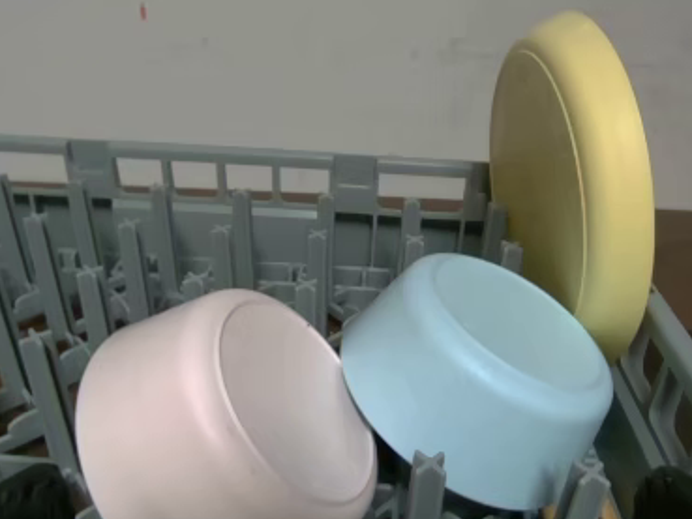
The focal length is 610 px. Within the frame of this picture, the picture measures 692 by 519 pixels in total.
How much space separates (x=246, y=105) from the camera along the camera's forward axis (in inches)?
23.04

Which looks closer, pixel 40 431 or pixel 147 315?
pixel 40 431

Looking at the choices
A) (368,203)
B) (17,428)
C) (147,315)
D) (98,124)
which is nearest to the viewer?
(17,428)

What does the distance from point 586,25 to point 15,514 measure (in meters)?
0.282

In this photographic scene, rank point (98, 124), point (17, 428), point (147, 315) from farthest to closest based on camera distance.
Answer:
point (98, 124)
point (147, 315)
point (17, 428)

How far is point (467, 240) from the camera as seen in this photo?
450 mm

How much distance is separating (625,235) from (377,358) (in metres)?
0.112

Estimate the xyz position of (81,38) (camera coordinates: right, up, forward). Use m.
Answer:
(-0.241, 0.201, 0.561)

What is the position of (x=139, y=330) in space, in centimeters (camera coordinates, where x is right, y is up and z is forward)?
(-7.4, -2.5, 21.6)

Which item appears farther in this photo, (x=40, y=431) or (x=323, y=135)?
(x=323, y=135)

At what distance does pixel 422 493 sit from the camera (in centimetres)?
19.5

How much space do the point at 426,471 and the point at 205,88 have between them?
0.477 meters

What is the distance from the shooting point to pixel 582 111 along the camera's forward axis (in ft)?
0.831

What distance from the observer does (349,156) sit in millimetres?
426

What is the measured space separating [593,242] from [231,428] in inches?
6.58

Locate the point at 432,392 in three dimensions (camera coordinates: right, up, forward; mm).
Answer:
(31, -48, 218)

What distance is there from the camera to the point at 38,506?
0.087m

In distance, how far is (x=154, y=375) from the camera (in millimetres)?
190

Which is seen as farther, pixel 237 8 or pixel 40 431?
pixel 237 8

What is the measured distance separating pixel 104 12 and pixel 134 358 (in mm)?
457

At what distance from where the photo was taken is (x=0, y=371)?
320 millimetres

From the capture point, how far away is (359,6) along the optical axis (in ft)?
1.774

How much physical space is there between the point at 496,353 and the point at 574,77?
12.6cm
